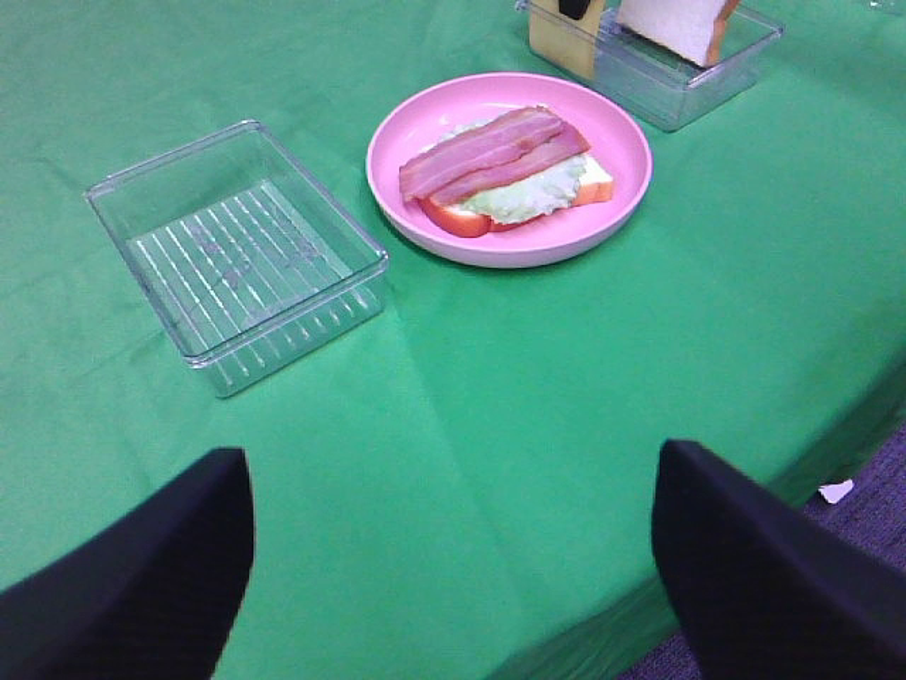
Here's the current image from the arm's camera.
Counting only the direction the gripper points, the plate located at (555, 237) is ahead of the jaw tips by 0.382 meters.
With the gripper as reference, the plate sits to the right.
